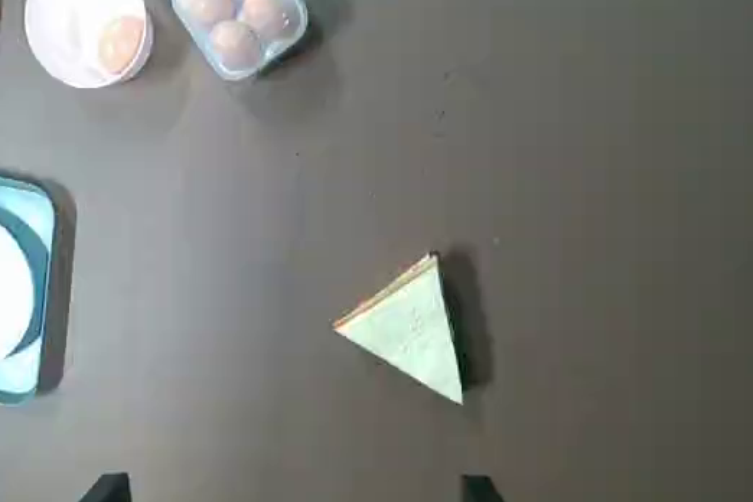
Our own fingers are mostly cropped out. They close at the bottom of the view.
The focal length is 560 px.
- approach-axis distance from fingertips to the white bread slice (metres): 0.382
- the white bread slice left/right of gripper: right
